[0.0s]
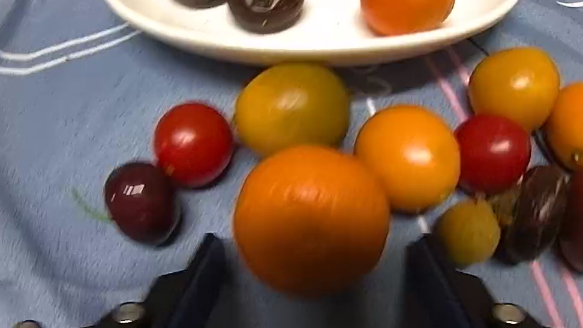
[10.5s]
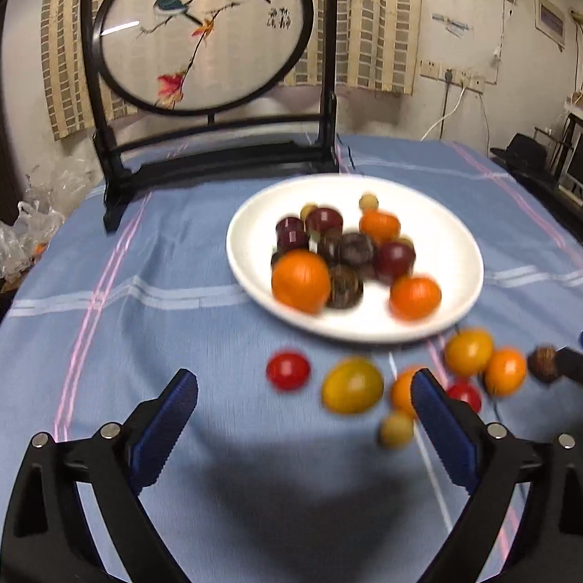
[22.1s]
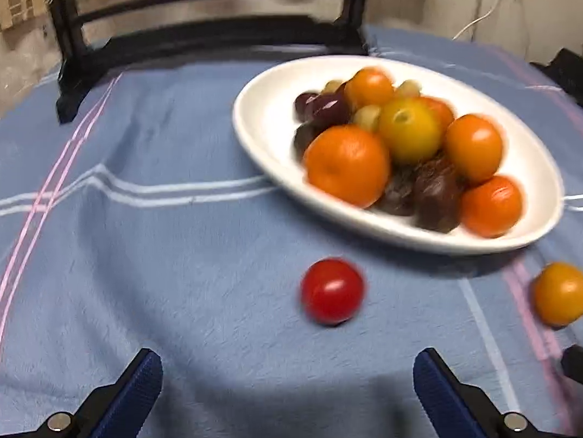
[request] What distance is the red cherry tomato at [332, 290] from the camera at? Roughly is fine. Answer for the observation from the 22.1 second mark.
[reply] 0.14 m.
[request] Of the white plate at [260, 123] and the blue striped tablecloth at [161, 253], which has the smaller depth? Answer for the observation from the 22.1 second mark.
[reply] The blue striped tablecloth.
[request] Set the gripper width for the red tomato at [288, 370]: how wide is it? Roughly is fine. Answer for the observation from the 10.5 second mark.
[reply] 0.03 m.
